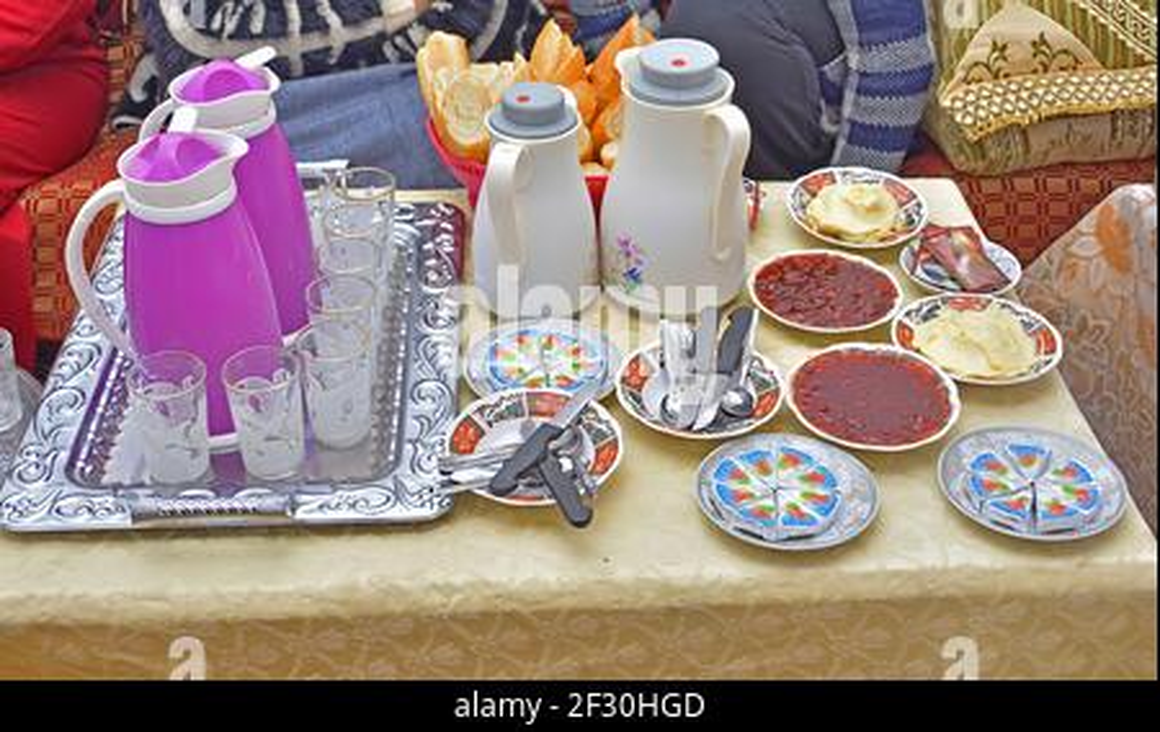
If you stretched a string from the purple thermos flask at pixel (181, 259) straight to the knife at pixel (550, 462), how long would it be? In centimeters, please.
37.4 centimeters.

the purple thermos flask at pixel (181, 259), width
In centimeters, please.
16.8 centimeters.

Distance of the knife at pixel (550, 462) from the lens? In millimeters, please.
1956 millimeters.

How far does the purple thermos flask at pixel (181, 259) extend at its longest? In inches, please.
10.7 inches.

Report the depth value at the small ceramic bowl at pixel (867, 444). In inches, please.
79.4 inches.

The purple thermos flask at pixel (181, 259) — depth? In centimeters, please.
193.0 centimeters.

